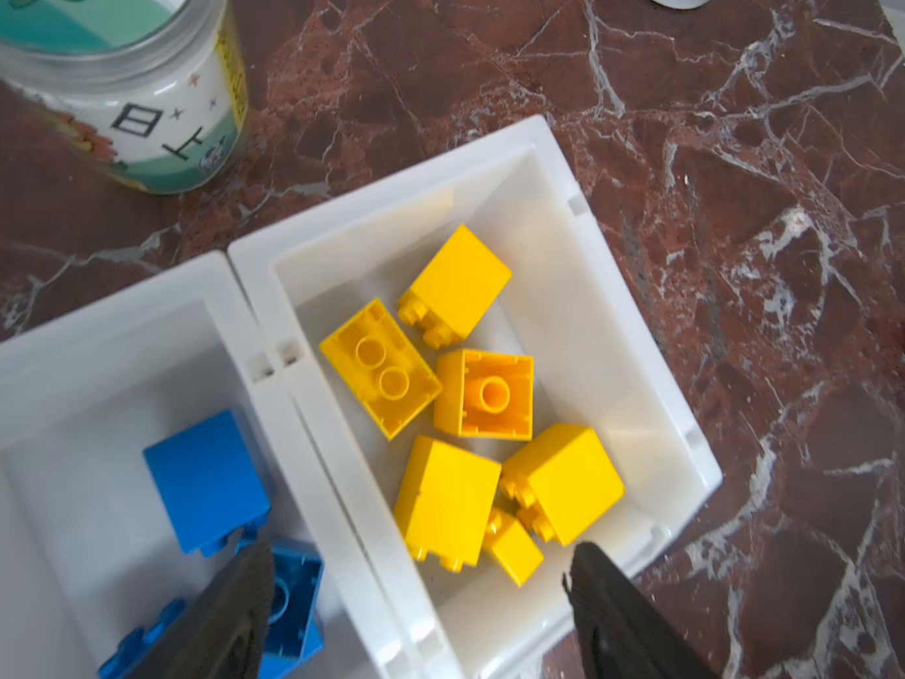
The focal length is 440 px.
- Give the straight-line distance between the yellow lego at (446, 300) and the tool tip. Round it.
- ~4 inches.
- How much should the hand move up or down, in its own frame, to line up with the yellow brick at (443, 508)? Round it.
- Down 2 inches.
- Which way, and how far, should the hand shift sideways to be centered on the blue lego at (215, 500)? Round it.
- Left 3 inches.
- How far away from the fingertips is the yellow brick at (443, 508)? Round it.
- ~3 inches.
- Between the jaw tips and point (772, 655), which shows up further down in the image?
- Point (772, 655).
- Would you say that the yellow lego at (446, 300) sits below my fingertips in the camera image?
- No.
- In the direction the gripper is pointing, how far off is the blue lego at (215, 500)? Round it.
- ~2 inches.
